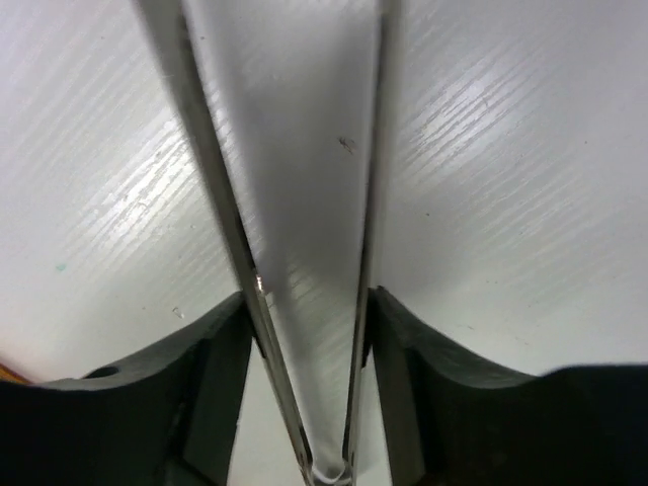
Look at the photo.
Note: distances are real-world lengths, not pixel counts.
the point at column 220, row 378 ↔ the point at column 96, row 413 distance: 53 mm.
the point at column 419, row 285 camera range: 146 mm.
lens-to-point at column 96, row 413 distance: 48 mm.
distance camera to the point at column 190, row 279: 146 mm.
